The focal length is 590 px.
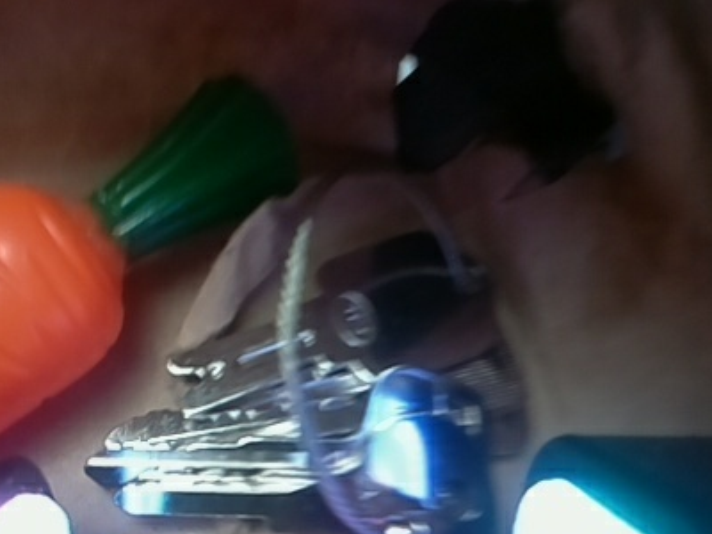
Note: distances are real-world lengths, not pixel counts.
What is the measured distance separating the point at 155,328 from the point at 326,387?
0.028m

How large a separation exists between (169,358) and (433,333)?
0.131ft

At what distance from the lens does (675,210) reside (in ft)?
0.273

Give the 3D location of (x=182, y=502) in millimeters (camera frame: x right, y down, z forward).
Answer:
(-23, 32, 75)

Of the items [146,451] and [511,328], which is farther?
[511,328]

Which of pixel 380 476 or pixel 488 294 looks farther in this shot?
pixel 488 294

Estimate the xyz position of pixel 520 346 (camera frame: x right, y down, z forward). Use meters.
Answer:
(0.026, 0.013, 0.097)

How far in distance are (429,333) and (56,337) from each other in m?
0.054

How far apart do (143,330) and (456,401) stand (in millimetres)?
48

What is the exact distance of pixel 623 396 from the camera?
92 mm

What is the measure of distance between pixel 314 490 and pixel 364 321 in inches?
1.03

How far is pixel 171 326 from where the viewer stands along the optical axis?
0.088 meters

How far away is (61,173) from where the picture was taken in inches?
3.85

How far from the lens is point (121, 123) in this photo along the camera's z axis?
0.101 m

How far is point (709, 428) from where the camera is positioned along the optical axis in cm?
8.7

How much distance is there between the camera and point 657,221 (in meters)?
0.089

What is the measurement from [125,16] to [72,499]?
78 mm

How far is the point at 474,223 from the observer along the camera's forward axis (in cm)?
10.4

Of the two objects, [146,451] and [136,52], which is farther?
[136,52]

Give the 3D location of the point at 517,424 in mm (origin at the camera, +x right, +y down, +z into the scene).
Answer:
(24, 24, 91)

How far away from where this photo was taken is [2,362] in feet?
0.216
